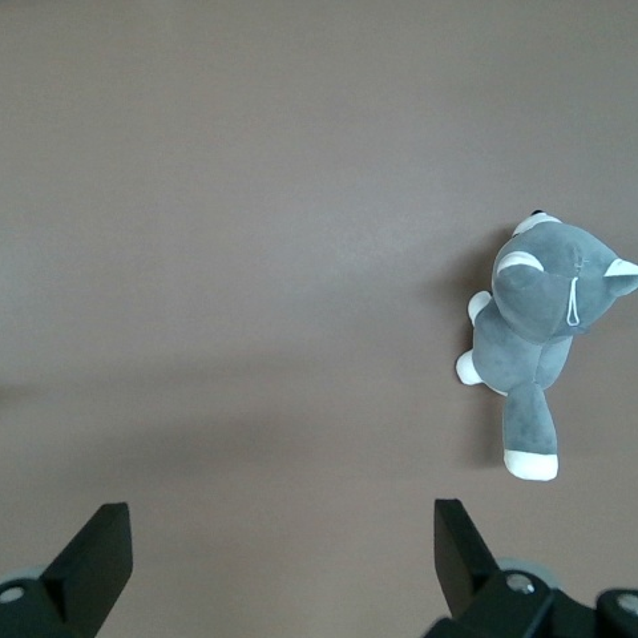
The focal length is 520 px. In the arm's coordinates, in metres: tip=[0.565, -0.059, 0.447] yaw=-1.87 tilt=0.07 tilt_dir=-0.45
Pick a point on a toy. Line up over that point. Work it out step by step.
Toy: pixel (557, 278)
Going straight down, the gripper lands at: (300, 353)
Offset right in the image ≈ 0.237 m
Offset up in the image ≈ 0.082 m
Image right, in the arm's axes = (cos(yaw), sin(yaw)) = (cos(-1.87), sin(-1.87)) = (-0.295, -0.956)
Image up, in the arm's axes = (-sin(yaw), cos(yaw)) = (0.956, -0.295)
Move = offset right × image right + offset up × image up = 0.237 × (-0.295, -0.956) + 0.082 × (0.956, -0.295) = (0.008, -0.251) m
New position = tip + move = (0.565, -0.059) + (0.008, -0.251) = (0.573, -0.310) m
Length of the move = √(0.008² + (-0.251)²) = 0.251 m
Lined up before the move (within 0.02 m)? 0.251 ≥ 0.02, so no
